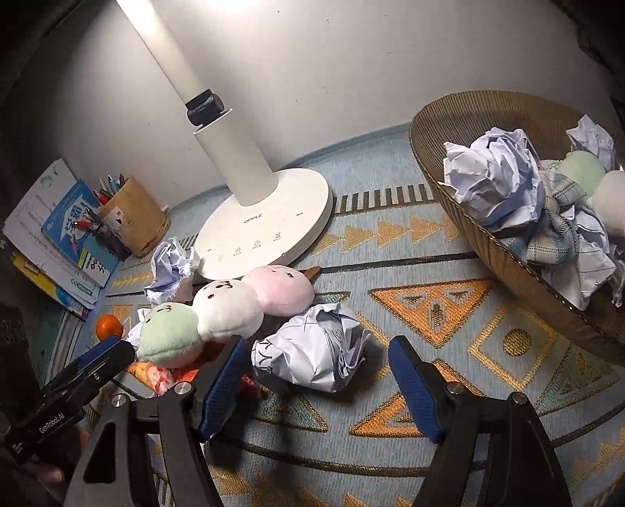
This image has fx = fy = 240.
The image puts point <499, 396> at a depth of 8.6 centimeters.
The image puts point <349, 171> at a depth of 24.5 centimeters.
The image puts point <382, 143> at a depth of 23.8 centimeters.
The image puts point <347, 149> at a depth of 25.5 centimeters.
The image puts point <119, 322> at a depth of 24.2 centimeters.
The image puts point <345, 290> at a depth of 16.2 centimeters.
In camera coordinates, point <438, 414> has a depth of 6.0 centimeters.
